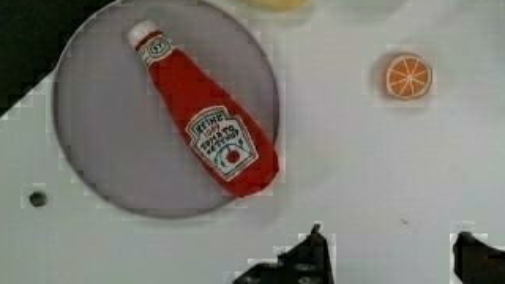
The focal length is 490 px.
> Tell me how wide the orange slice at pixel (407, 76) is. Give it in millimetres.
That'd be about 53 millimetres.
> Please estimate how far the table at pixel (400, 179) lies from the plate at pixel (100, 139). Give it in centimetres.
Approximately 33.3 centimetres.
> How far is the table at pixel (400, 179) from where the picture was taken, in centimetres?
Approximately 55.2 centimetres.
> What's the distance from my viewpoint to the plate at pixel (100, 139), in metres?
Estimated at 0.527 metres.
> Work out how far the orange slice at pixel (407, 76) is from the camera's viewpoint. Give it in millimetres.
Roughly 545 millimetres from the viewpoint.
